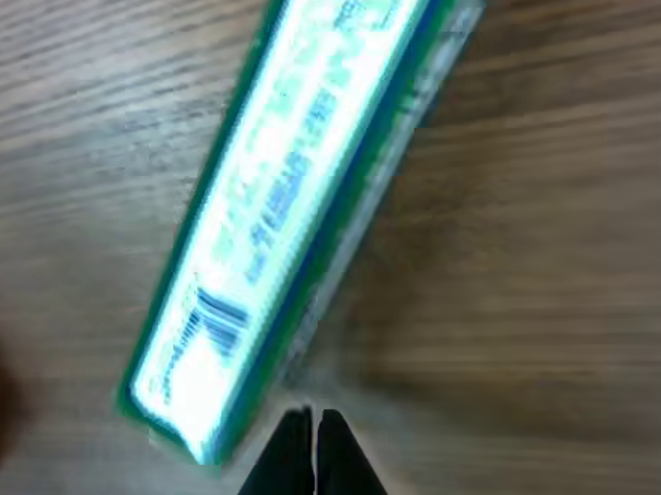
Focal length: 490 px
Depth of the green carton at pixel x=289, y=209 from the viewer, in meters? Tell me briefly.
Maybe 0.08 meters.
Estimate the distance from the camera to pixel x=29, y=446. Use meters. Tell me briefly.
0.15 meters from the camera.
How far away does pixel x=309, y=80 sit from the point where this was shot, in meters? Answer in a sentence.
I'd say 0.08 meters.
What distance separates pixel x=369, y=357 from the camera, in meters? Tell me briefly.
Estimated at 0.11 meters.
Of pixel x=121, y=364 and pixel x=222, y=267, which sits deeper in the scene? Answer in a sentence.
Pixel x=121, y=364 is further.
depth of pixel x=595, y=224
Use meters. Tell me briefly.
Maybe 0.09 meters.
Give me the depth of pixel x=238, y=242. Use meters. Tell me briefly.
Roughly 0.09 meters from the viewpoint.
